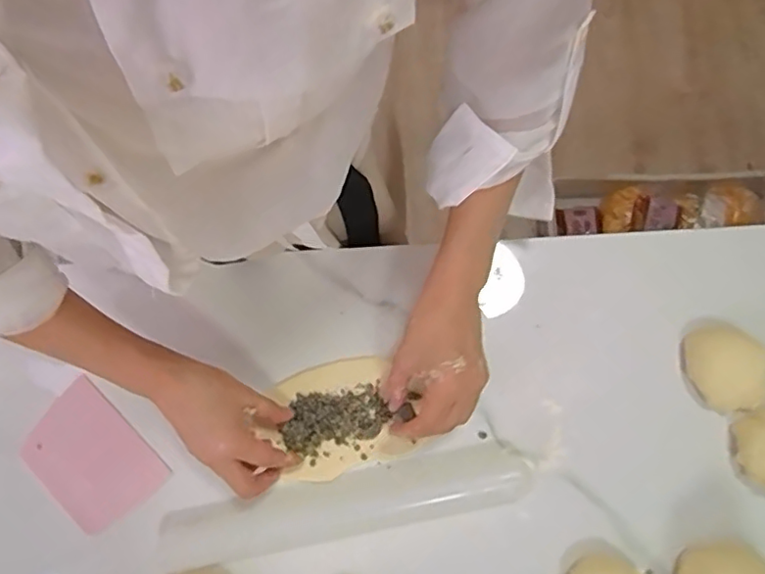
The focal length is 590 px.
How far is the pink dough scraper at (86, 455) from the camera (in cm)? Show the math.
Edge pixels: (50, 404), (140, 503)
True span ≈ 12.2 cm
Span in the image = √((140 − 50)² + (503 − 404)²) = 134 px
Distance = focal length × true span ÷ span in the image = 590 × 12.2 ÷ 134 = 53.7 cm
